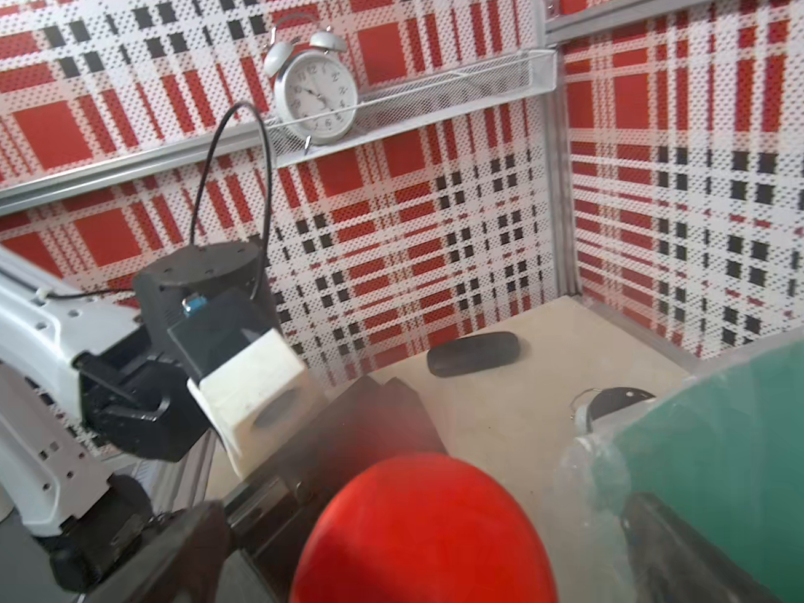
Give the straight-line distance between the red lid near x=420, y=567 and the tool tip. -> roughly 0.7cm
